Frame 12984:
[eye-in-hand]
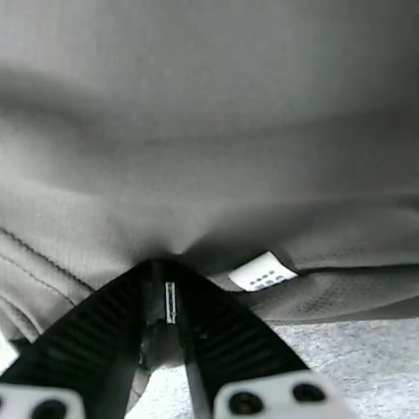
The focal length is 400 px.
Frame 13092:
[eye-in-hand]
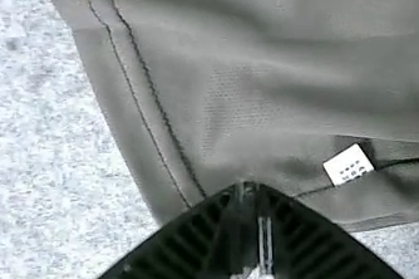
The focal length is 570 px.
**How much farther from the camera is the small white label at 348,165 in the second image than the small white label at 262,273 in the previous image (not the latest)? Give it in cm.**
5.7

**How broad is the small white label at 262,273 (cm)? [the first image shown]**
2.0

